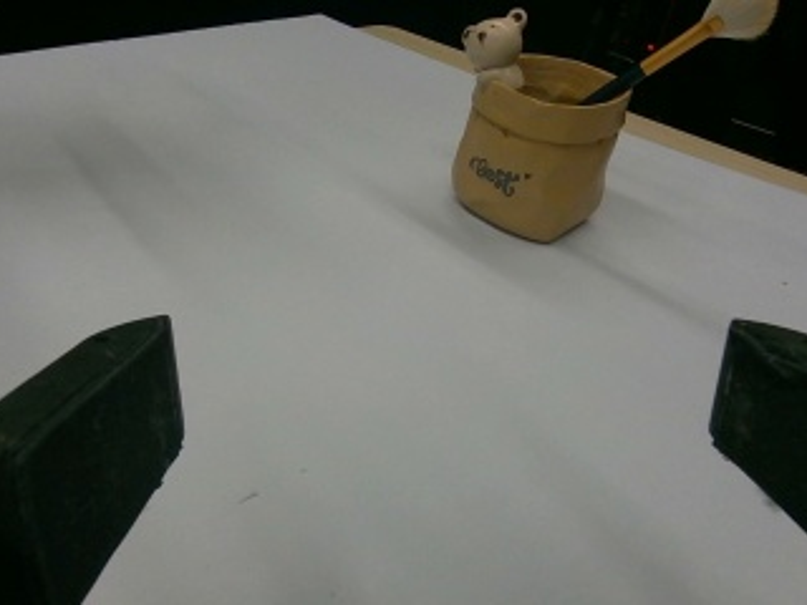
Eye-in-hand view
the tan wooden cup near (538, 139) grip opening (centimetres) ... 7.4
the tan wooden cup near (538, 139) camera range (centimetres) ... 26.3
